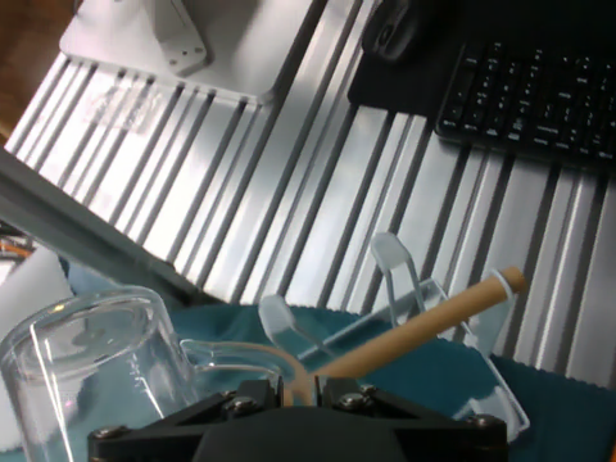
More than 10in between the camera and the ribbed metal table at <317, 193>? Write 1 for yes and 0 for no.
1
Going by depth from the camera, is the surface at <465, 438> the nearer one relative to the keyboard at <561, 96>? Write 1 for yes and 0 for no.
1
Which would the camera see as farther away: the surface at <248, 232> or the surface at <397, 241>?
The surface at <248, 232>.
